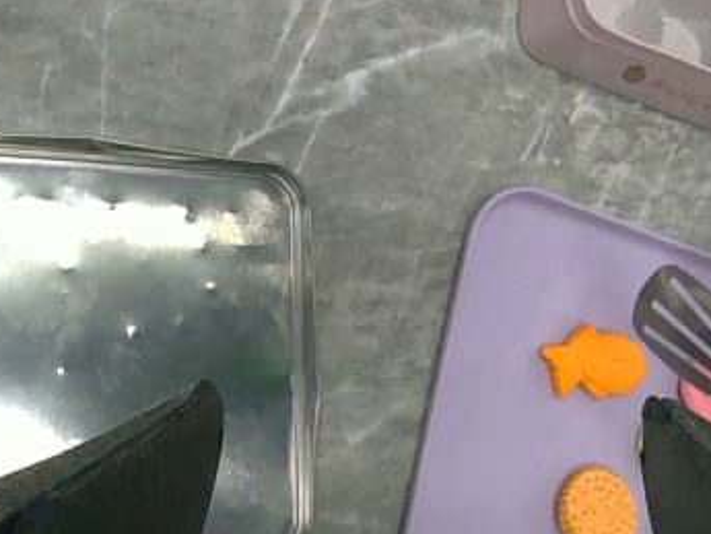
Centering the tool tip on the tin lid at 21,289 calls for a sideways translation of 17.1cm left.
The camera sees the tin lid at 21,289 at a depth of 32.0cm.
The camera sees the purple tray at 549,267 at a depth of 43.7cm.
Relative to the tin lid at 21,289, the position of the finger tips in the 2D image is lower.
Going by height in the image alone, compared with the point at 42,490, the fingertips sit higher.
